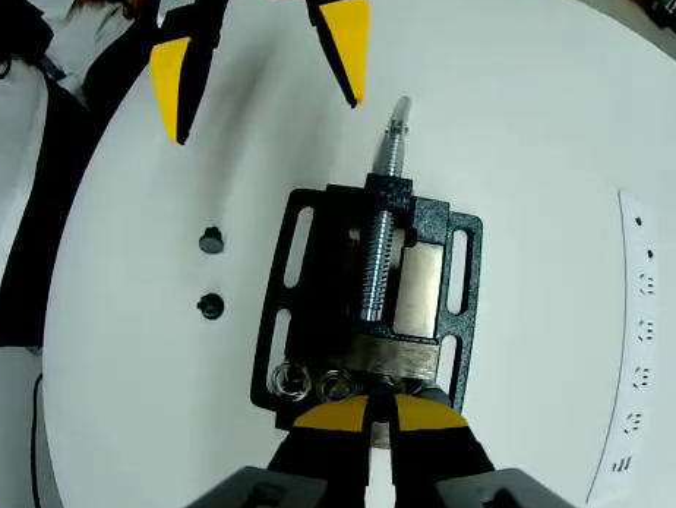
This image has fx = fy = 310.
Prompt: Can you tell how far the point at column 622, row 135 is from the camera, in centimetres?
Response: Roughly 20.9 centimetres.

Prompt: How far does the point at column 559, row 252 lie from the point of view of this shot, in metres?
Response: Roughly 0.191 metres from the viewpoint.

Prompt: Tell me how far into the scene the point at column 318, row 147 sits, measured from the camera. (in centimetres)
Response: It's about 23.3 centimetres away.

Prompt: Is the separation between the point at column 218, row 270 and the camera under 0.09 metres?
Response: No.

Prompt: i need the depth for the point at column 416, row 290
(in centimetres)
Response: I'd say 17.2 centimetres.

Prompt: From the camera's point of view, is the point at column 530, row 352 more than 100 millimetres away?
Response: Yes.

